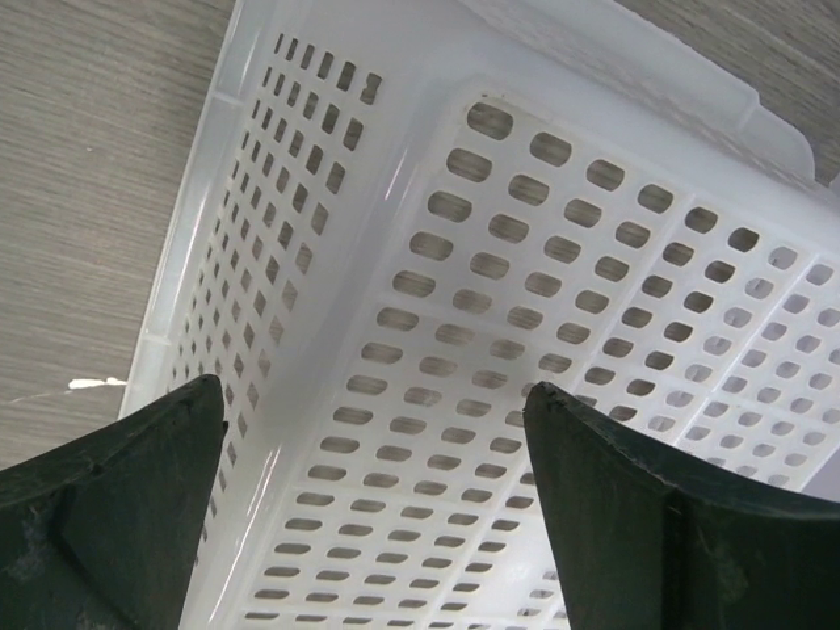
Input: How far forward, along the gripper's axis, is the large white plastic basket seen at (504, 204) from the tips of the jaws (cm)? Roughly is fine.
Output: Moving straight along its axis, the tool tip reaches the level of the large white plastic basket after 1 centimeter.
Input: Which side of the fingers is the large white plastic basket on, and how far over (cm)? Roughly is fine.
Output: Seen from the wrist camera, the large white plastic basket is offset from the fingertips by 3 centimeters right.
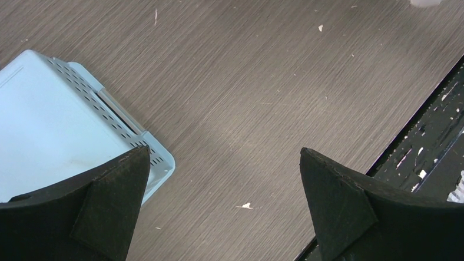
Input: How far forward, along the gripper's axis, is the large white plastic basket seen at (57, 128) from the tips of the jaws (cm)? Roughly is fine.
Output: Moving straight along its axis, the tool tip reaches the level of the large white plastic basket seen at (57, 128) after 8 centimeters.
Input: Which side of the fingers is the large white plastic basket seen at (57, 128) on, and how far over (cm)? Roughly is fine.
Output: Seen from the wrist camera, the large white plastic basket seen at (57, 128) is offset from the fingertips by 17 centimeters left.
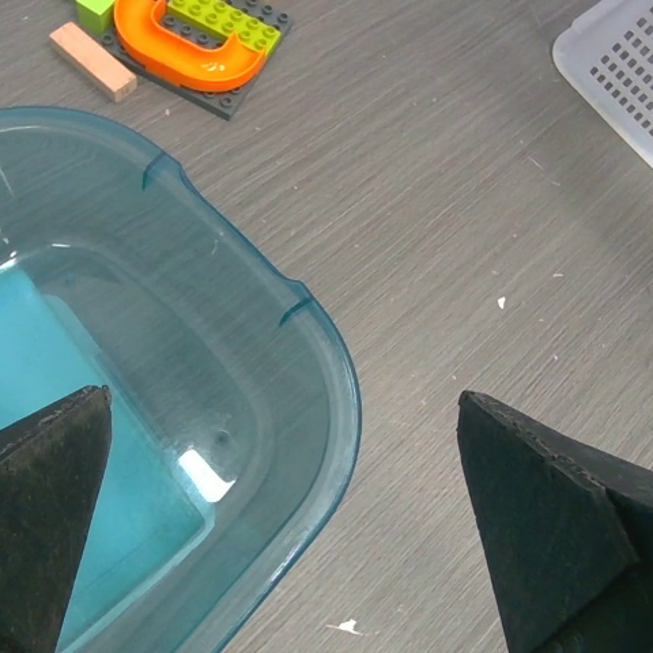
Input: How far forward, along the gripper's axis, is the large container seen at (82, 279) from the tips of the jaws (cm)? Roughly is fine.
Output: Moving straight along its axis, the tool tip reaches the level of the large container seen at (82, 279) after 18 centimeters.
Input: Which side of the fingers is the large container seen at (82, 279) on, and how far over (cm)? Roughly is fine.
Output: Seen from the wrist camera, the large container seen at (82, 279) is offset from the fingertips by 13 centimeters left.
